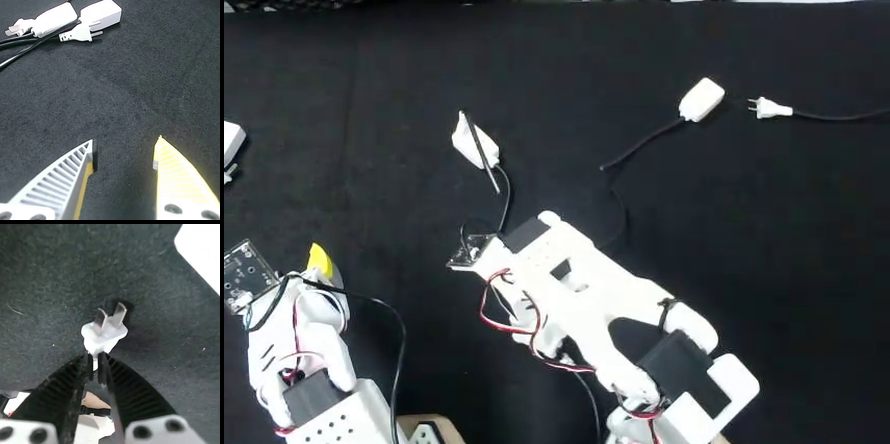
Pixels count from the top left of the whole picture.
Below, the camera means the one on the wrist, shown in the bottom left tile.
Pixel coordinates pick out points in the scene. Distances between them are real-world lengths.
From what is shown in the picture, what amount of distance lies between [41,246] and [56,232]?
0.010 m

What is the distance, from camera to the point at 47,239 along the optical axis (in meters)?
0.088

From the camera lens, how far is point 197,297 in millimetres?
99

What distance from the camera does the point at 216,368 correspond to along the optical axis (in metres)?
0.136

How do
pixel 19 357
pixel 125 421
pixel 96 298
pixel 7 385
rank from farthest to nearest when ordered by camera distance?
pixel 7 385 > pixel 19 357 > pixel 96 298 > pixel 125 421

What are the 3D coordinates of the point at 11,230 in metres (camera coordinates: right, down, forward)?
(-0.041, -0.043, 0.087)

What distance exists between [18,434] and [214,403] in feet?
0.497

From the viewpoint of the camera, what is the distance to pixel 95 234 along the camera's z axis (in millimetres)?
84

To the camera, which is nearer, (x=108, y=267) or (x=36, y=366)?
(x=108, y=267)

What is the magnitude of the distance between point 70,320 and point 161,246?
0.208ft

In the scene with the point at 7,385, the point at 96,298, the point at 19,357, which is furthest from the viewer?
the point at 7,385

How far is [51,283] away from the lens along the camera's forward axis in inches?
4.09

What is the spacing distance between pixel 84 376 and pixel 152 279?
0.060 meters

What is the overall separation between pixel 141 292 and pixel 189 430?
6.2 cm

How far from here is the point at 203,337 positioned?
11.7 cm

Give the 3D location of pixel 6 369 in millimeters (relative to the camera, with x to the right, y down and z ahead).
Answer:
(-84, 29, 171)

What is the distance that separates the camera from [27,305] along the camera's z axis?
0.381 ft

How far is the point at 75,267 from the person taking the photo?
3.75 inches

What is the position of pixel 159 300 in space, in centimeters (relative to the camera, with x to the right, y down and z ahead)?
(2.5, -1.6, 10.3)

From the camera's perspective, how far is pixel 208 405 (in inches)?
6.73

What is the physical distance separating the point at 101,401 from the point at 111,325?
0.101 metres

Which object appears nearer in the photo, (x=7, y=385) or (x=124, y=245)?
(x=124, y=245)

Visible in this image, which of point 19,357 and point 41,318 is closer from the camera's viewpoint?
point 41,318
